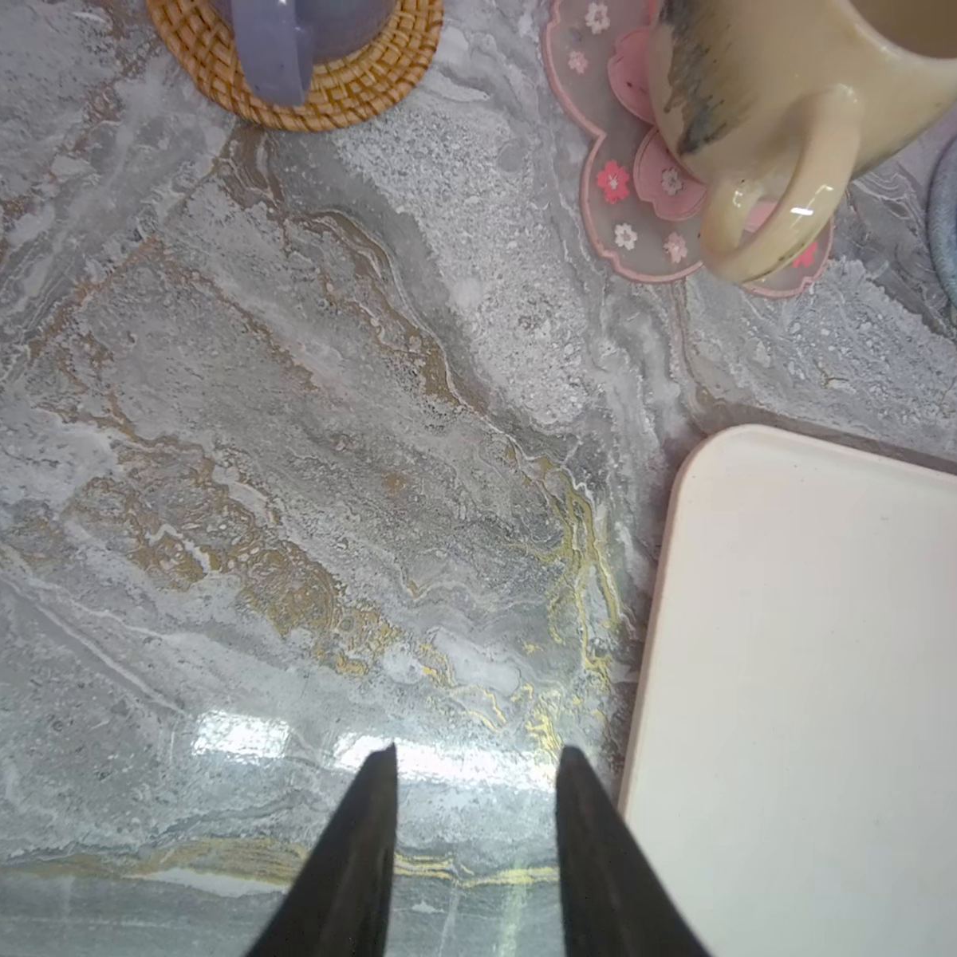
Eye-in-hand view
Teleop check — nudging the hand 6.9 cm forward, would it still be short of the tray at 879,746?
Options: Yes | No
Yes

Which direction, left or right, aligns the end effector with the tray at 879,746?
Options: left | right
right

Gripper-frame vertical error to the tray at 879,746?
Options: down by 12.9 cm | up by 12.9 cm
down by 12.9 cm

